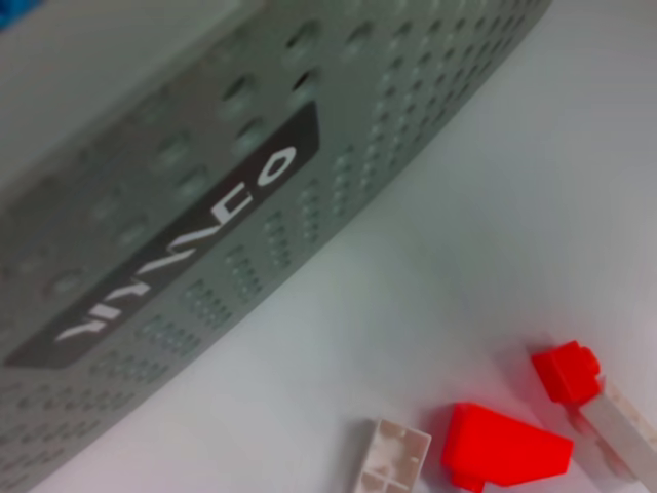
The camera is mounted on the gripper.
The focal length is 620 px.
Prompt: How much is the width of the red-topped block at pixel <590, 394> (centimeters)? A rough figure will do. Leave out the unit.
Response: 2

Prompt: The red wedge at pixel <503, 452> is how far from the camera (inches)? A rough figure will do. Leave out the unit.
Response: 7

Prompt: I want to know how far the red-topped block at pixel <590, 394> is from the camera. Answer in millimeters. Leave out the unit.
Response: 179

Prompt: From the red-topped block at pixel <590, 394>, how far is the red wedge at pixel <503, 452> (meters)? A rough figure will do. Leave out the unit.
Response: 0.03

